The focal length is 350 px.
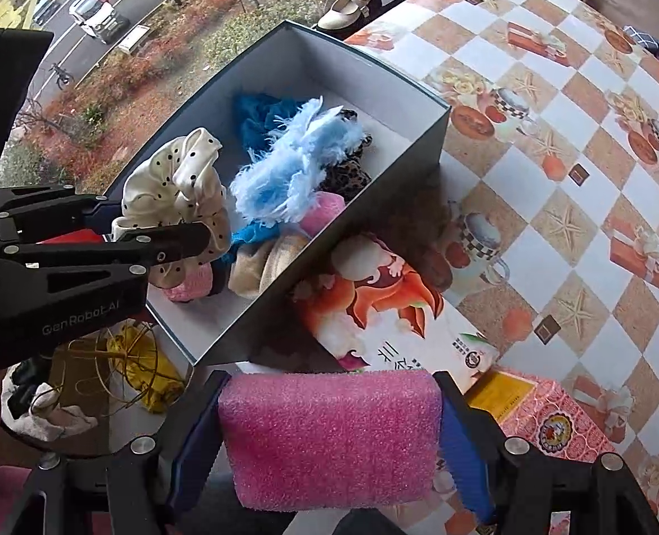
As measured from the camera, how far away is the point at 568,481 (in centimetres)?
5.8

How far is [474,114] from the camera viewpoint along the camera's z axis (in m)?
0.337

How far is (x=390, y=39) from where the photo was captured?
379 mm

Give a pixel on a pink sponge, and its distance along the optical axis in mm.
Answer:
(327,435), 94 mm

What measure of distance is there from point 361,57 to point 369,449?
305mm

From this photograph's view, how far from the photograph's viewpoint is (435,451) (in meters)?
0.098

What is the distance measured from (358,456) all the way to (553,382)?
0.121 metres

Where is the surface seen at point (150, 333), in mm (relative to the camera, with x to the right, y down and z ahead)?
(-521, 186, 901)

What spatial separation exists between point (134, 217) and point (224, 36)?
5.726ft

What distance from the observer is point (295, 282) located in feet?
0.875

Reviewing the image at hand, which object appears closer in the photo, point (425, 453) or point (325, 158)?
point (425, 453)

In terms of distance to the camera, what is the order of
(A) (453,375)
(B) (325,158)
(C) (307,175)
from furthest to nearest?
(B) (325,158), (C) (307,175), (A) (453,375)

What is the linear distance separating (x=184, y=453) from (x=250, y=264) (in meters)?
0.235

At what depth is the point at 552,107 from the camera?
32.0cm

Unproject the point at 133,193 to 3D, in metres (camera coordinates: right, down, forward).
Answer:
(-0.101, -0.039, 0.155)

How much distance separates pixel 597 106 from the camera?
30.7 cm

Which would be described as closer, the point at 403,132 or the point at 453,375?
the point at 453,375

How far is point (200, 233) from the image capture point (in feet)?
0.569

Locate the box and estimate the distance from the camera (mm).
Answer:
(383, 174), 241 mm
